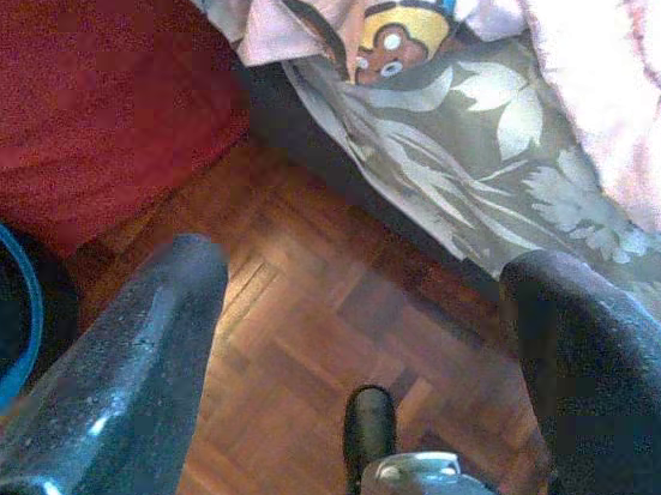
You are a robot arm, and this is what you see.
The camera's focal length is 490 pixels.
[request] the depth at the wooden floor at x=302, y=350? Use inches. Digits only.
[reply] 26.4
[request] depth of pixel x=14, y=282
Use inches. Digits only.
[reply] 19.1
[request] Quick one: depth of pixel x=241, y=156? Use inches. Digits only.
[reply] 28.2
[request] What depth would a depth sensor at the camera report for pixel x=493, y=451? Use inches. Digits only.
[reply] 25.8
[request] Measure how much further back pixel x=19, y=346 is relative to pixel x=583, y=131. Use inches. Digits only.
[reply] 7.8
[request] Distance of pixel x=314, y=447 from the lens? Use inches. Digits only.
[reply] 25.6
